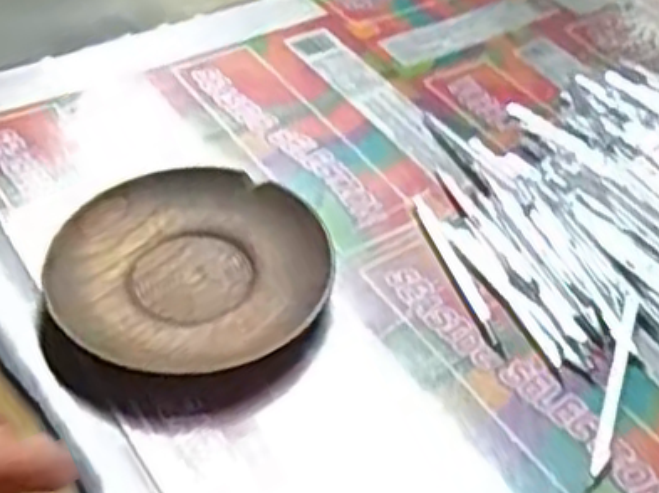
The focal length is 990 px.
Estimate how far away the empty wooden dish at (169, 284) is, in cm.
42.3
